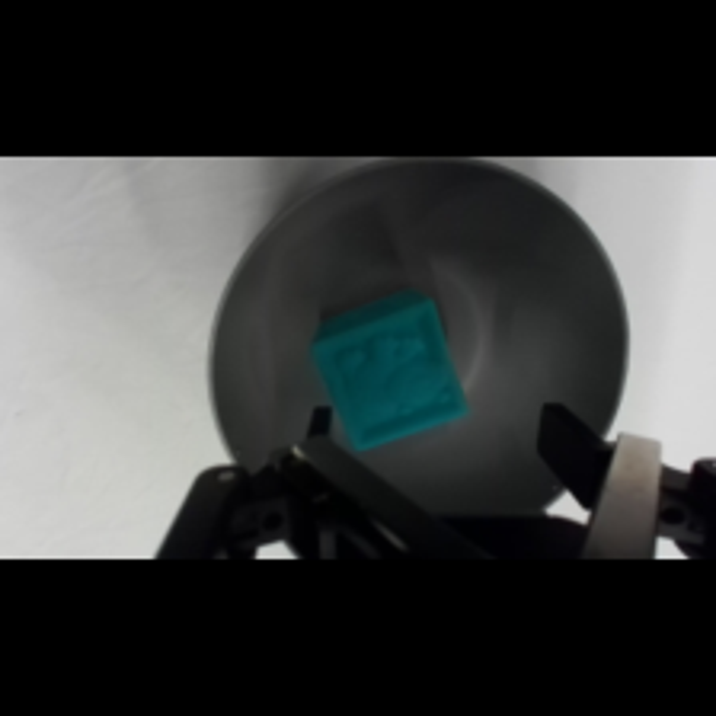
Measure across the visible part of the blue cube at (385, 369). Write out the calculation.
Actual span: about 5.8 cm
Edges: (326, 389), (450, 348)
Span in pixels = sqrt((450 - 326)^2 + (389 - 348)^2) = 131 px
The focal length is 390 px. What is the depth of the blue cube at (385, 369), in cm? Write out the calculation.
Distance = focal length * actual span / span in pixels = 390 * 5.8 / 131 = 17.3 cm
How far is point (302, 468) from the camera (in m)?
0.103
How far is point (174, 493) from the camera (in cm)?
23.7
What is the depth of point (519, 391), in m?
0.208
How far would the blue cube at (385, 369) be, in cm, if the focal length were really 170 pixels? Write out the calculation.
Distance = focal length * actual span / span in pixels = 170 * 5.8 / 131 = 7.5 cm
